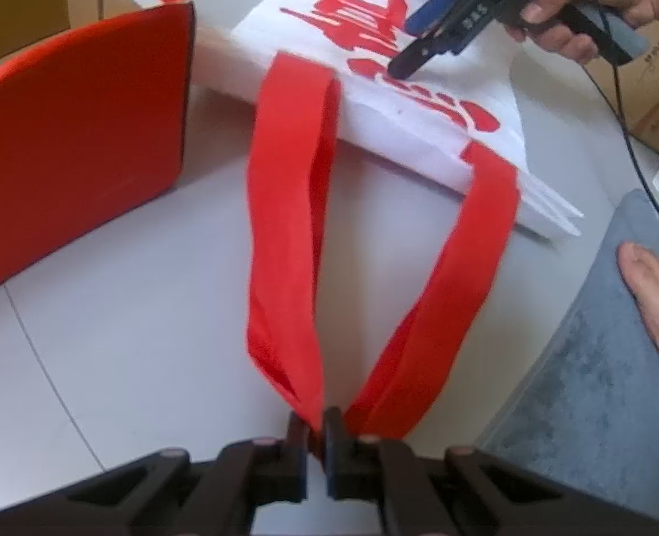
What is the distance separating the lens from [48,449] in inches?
5.54

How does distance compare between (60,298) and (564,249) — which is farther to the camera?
(564,249)

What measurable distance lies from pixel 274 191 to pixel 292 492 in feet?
0.39

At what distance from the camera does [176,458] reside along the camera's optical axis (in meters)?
0.08

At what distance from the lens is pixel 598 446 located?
0.22 m

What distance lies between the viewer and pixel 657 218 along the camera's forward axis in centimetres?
40.6

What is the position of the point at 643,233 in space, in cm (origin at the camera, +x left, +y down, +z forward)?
(-34.9, -4.9, 37.0)

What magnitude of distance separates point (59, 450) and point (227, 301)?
108mm

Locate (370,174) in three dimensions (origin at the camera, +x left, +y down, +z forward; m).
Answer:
(-0.027, -0.061, 0.266)

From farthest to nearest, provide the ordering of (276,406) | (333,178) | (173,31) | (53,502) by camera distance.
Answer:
(333,178) → (276,406) → (173,31) → (53,502)

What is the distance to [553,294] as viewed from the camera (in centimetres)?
27.3

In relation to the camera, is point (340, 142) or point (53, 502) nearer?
point (53, 502)

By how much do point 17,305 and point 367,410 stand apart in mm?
175

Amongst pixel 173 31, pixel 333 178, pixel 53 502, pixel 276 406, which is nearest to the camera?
pixel 53 502

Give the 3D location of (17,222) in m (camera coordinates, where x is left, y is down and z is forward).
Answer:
(0.136, -0.024, 0.146)

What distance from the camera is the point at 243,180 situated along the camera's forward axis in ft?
0.77

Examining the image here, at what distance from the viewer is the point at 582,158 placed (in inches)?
15.35

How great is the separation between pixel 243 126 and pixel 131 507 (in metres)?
0.24

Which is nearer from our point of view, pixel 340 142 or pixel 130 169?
pixel 130 169

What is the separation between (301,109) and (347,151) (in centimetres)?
8.7

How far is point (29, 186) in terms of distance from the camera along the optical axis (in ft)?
0.45

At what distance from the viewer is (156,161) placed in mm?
186

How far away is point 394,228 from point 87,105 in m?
0.18
